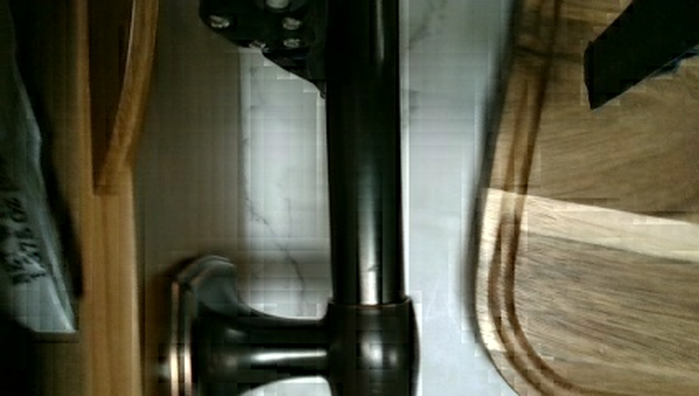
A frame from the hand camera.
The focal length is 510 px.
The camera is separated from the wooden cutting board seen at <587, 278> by 202 mm.
